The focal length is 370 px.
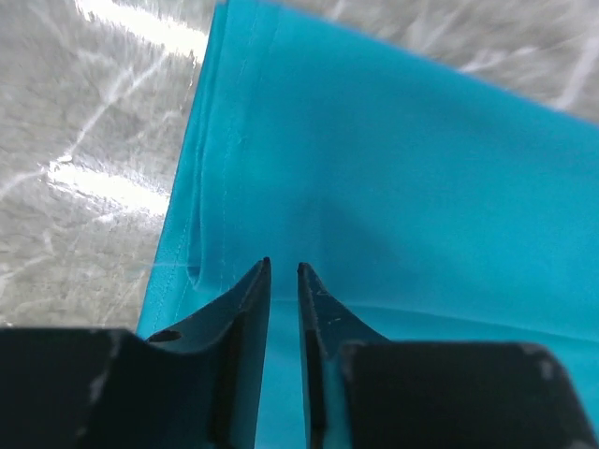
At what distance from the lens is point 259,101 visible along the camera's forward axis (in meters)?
0.156

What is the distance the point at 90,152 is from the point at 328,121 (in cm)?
10.3

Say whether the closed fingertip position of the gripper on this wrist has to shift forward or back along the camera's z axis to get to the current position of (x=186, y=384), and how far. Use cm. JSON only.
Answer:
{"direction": "back", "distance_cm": 9.9}

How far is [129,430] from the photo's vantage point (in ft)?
0.119

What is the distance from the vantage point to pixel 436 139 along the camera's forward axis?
172mm

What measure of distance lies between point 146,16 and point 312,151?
84 millimetres

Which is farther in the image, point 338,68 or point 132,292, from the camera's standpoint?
point 132,292

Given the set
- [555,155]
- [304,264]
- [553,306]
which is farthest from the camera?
[553,306]

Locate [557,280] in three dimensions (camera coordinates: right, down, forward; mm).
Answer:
(148, 30, 206)

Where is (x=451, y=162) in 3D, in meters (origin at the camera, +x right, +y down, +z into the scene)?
(0.074, -0.031, 0.176)

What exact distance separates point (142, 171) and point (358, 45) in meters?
0.108

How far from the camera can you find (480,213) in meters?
0.187

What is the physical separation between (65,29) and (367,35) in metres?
0.119

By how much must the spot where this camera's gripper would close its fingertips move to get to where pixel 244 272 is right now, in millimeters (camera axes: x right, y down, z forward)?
(-20, 5, 31)

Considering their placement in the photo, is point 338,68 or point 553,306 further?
point 553,306

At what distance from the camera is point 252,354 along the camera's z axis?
94 millimetres

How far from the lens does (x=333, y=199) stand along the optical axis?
17.4 cm

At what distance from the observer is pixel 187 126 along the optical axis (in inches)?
6.14

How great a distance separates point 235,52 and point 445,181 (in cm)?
11.3

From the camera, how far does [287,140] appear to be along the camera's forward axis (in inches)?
6.41

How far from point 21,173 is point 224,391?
0.484 feet

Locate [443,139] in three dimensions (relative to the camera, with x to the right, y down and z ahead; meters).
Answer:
(0.068, -0.041, 0.172)

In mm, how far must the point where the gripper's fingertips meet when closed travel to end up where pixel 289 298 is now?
44

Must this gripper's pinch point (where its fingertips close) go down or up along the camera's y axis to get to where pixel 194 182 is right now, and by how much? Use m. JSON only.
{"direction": "up", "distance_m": 0.037}

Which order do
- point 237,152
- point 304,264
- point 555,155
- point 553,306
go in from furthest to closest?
1. point 553,306
2. point 555,155
3. point 237,152
4. point 304,264

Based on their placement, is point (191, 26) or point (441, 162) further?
point (441, 162)

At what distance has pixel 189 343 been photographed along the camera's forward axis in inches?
2.70
